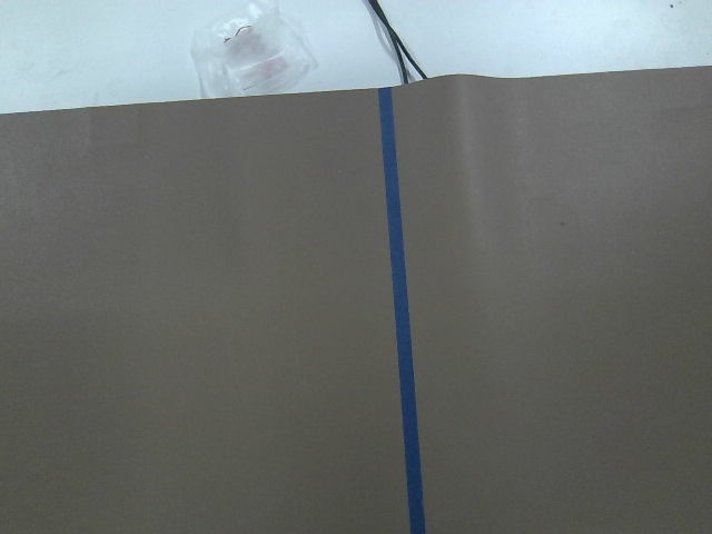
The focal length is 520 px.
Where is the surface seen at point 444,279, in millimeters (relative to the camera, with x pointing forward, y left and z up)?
(368, -63, -8)

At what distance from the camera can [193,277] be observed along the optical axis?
1.234 feet

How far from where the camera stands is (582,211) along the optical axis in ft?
1.219

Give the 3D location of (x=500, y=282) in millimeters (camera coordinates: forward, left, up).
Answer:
(366, -102, -9)

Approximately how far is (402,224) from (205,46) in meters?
0.305

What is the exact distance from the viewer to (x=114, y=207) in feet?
1.272

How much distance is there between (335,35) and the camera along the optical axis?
521mm

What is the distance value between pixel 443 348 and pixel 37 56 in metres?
0.511

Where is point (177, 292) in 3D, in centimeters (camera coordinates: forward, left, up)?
(37.5, 13.0, -1.7)

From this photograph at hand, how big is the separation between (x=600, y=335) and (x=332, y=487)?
0.693 feet

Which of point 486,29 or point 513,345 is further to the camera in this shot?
point 486,29

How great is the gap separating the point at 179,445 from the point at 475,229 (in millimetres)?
257

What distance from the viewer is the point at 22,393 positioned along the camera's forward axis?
36.8cm

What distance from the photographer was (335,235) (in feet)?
1.235

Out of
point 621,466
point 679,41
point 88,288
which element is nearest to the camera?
point 621,466

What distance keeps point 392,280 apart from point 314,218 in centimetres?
7.3

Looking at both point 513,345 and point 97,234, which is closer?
point 513,345

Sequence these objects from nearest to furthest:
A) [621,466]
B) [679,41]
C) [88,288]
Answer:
[621,466], [88,288], [679,41]

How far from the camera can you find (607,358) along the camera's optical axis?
0.354 meters

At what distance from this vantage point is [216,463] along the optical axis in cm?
35.4

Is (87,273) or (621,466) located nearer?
(621,466)

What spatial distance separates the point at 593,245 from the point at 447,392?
0.483 ft

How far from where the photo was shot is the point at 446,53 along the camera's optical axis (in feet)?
1.678
